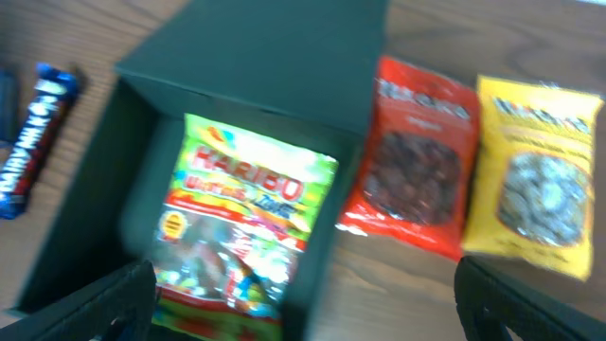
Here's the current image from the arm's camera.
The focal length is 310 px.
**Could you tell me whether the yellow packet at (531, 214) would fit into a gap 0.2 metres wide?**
yes

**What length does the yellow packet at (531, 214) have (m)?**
0.166

